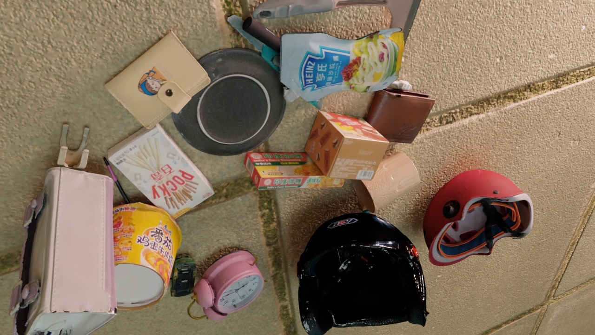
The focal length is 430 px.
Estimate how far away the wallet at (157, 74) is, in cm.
57.2
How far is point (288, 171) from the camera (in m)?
0.705
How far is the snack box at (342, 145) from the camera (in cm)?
72.0
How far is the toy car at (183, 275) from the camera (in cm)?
77.9
